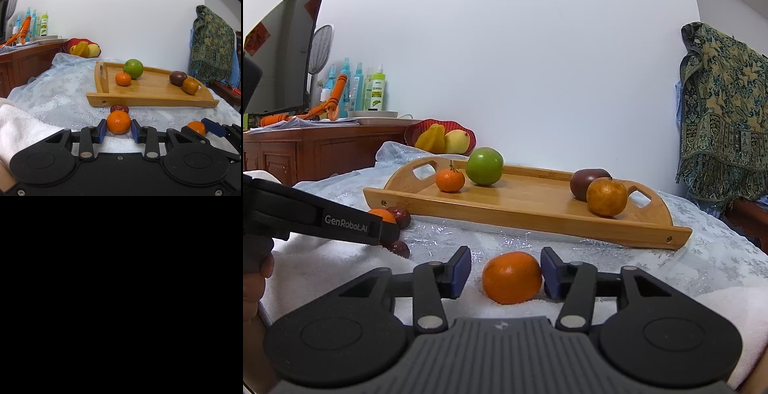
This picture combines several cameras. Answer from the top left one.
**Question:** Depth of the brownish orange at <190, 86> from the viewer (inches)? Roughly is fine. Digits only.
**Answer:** 11

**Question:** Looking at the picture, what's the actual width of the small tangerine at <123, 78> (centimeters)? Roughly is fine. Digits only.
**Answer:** 4

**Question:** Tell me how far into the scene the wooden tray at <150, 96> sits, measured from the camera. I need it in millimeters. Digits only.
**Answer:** 211

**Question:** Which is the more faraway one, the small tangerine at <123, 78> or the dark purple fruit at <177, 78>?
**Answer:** dark purple fruit

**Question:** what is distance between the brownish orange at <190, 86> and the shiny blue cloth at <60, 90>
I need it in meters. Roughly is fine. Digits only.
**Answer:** 0.35

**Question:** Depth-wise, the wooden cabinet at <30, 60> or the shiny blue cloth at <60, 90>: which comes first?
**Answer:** shiny blue cloth

